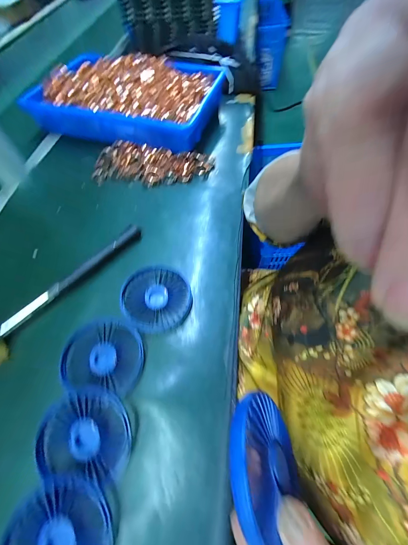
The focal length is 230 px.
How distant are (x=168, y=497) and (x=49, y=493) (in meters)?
0.107

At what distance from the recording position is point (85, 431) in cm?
22.8

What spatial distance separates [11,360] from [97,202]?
0.259 meters

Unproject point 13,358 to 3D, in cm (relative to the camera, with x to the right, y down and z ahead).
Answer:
(-22.7, 10.3, 27.6)

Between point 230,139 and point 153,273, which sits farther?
point 230,139

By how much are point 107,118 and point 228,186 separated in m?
0.248

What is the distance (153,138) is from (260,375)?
1.389 ft

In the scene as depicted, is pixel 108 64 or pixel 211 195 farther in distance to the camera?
pixel 108 64

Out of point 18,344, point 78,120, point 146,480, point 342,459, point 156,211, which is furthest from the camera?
point 78,120

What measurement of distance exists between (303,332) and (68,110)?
52.3cm

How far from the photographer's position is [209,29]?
22.46 inches

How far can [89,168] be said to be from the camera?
0.449 metres

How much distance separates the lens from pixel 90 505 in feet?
0.668

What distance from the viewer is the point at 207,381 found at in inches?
10.38

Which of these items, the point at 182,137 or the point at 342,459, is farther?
the point at 182,137

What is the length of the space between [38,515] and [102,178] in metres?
0.434

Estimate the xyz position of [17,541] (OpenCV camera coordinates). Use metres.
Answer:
(-0.154, 0.223, 0.193)

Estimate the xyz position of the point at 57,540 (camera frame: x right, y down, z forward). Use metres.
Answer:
(-0.122, 0.222, 0.192)

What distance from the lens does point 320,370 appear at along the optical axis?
176 millimetres

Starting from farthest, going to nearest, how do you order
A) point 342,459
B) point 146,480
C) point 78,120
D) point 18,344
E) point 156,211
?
point 78,120 → point 156,211 → point 18,344 → point 146,480 → point 342,459

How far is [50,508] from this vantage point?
0.202m

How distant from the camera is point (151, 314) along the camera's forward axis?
0.289 metres

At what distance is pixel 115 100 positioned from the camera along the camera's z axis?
45.7cm
